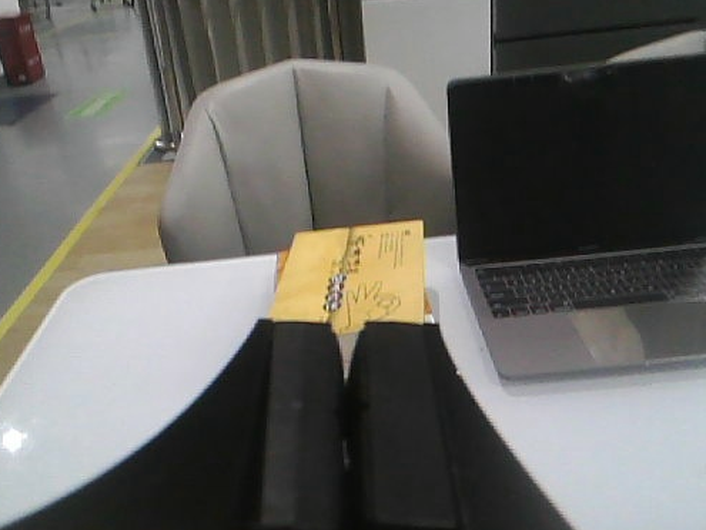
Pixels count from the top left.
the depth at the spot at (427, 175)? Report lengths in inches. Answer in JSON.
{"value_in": 43.0}
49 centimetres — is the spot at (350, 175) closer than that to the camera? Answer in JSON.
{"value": false}
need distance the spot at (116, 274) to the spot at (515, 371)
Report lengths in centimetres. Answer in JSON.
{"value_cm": 51.8}
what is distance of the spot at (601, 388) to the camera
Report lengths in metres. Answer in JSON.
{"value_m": 0.609}
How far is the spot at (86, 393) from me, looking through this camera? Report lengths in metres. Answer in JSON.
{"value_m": 0.668}
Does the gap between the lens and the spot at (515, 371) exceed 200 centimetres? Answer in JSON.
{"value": false}
